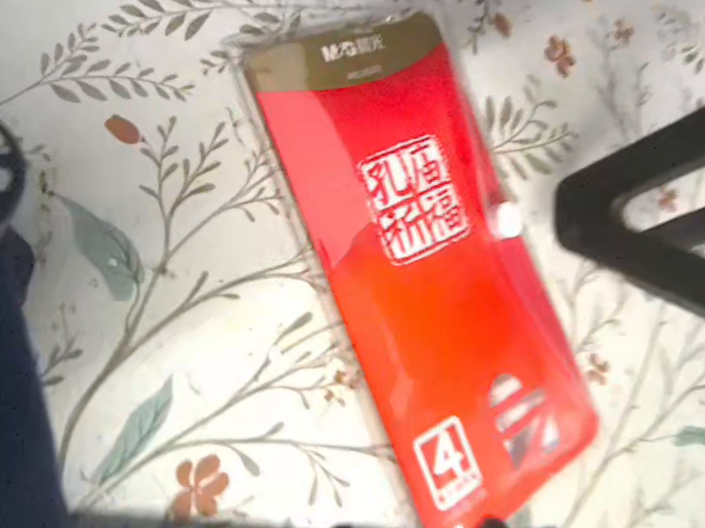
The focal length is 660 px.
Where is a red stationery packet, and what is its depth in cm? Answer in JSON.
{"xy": [460, 344], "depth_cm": 22.1}
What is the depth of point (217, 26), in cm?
21.3
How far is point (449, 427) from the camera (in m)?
0.212
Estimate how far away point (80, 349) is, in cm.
17.3
